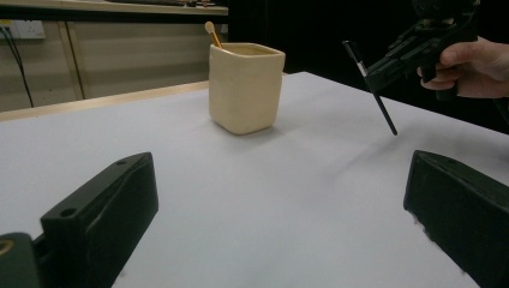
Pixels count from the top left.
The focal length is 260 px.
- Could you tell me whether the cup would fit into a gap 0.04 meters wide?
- no
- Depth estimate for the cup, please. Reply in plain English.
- 0.325 meters or so.
